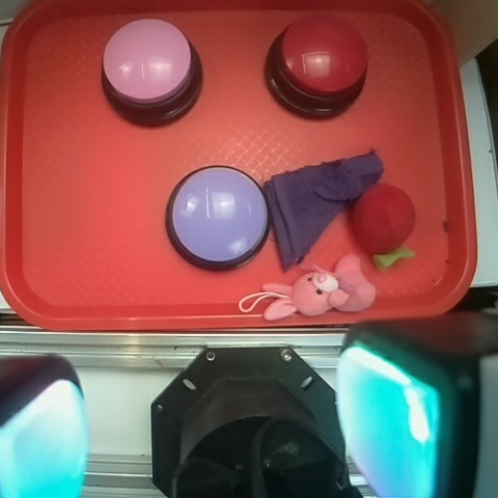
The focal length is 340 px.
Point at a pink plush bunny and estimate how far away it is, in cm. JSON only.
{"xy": [322, 294], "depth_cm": 26.0}
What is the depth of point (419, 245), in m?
0.298
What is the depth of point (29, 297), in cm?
28.6
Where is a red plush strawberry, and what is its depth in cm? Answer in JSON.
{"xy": [383, 219], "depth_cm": 25.7}
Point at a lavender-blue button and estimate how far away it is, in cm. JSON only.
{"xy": [218, 215], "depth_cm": 26.4}
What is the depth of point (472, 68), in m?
0.306
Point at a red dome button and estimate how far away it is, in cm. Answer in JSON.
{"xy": [319, 60], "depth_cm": 26.5}
